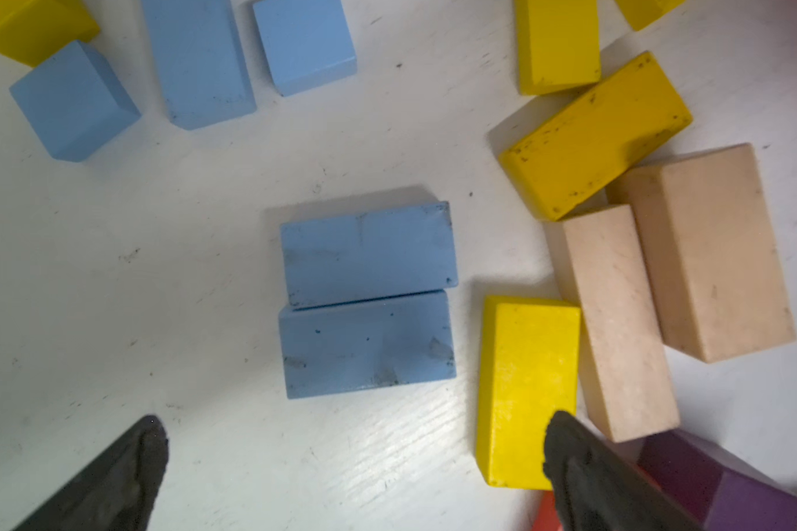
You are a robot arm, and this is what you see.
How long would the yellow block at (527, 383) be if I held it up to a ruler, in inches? Approximately 2.4 in
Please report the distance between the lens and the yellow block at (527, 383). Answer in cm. Approximately 13.6 cm
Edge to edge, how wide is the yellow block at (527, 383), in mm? Approximately 33 mm
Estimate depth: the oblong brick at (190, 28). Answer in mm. Approximately 136 mm
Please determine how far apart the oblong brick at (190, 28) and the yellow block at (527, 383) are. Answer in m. Approximately 0.165 m
